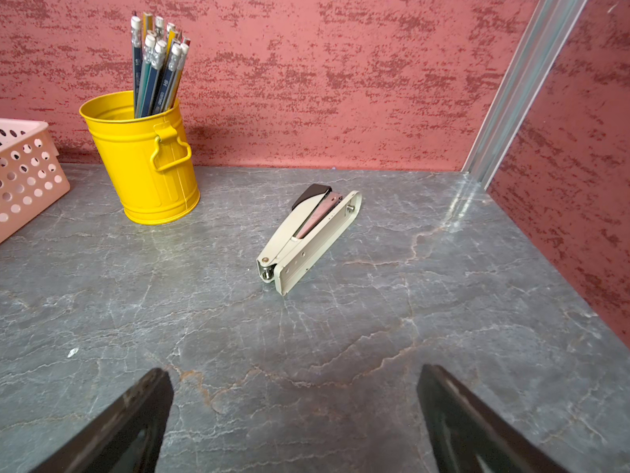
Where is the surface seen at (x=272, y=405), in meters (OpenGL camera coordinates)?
(-0.030, -0.109, -0.184)

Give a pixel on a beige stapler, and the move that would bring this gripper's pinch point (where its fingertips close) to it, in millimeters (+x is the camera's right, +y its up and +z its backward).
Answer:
(307, 237), offset (0, 48, -160)

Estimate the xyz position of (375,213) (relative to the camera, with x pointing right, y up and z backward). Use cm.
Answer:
(7.6, 2.8, -34.8)

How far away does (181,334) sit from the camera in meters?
0.212

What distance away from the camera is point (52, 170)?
0.295 m

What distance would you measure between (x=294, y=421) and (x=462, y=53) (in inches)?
17.65

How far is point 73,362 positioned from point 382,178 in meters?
0.400

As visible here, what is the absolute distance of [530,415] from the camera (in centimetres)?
19.9

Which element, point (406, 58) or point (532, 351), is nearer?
point (532, 351)

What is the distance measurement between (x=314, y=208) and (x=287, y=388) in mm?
175

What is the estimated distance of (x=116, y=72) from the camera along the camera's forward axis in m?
0.340

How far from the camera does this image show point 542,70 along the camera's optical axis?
0.366m

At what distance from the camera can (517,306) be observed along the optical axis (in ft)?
0.868

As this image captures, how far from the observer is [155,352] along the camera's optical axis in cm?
19.9

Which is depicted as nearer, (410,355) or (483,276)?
(410,355)

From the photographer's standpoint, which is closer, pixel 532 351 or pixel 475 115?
pixel 532 351

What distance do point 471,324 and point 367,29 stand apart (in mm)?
341

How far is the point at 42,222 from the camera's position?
28.3 cm
